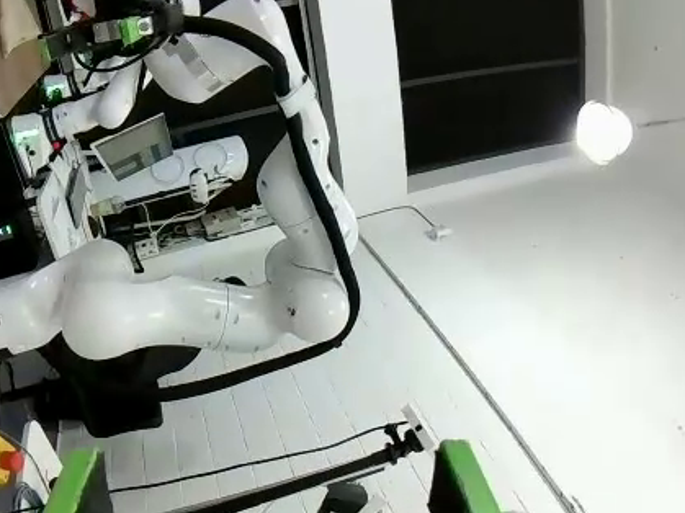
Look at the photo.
Next: point 283,433 or point 95,378, which is closer to the camera? point 95,378
the depth at point 447,93? approx. 524 centimetres
Distance of point 612,414 from camera < 100 centimetres? no
What distance separates point 604,245 from the camera? approx. 436 centimetres
is point 125,23 closer than 72 centimetres to the camera yes
From point 612,414, how far is point 125,23? approx. 317 centimetres
Tell me the distance between the camera and point 491,332. approx. 366 centimetres
